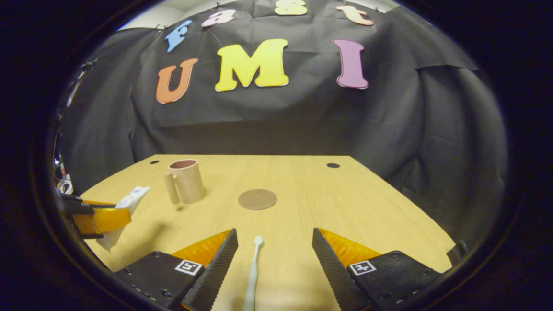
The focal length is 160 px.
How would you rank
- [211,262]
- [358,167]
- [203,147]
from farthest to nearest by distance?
[203,147], [358,167], [211,262]

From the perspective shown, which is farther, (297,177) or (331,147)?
(331,147)

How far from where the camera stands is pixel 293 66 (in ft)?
1.89

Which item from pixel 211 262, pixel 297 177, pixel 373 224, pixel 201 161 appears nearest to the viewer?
pixel 211 262

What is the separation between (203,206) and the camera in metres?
0.30

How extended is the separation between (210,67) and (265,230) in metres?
0.86

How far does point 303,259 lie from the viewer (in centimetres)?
16.5

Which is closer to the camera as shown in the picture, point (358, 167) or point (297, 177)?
point (297, 177)

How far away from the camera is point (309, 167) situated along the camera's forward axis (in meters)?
0.53

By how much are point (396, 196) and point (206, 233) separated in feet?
1.46

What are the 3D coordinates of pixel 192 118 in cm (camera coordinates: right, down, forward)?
(-43.8, -22.3, 69.4)

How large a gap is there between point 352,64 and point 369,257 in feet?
2.46

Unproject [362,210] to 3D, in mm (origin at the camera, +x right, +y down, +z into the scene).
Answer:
(181, 128, 266)

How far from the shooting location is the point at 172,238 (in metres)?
0.18

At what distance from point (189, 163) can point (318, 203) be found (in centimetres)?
33.0

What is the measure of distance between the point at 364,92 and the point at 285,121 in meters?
0.40

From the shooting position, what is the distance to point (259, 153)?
27.85 inches

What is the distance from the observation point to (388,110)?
544 mm

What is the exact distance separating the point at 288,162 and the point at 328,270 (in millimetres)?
521

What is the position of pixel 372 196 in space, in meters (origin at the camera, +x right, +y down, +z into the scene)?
(0.237, 0.113, 0.312)

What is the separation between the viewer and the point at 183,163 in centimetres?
34.0

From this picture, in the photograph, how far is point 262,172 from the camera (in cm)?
50.0

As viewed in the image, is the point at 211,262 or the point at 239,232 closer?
the point at 211,262
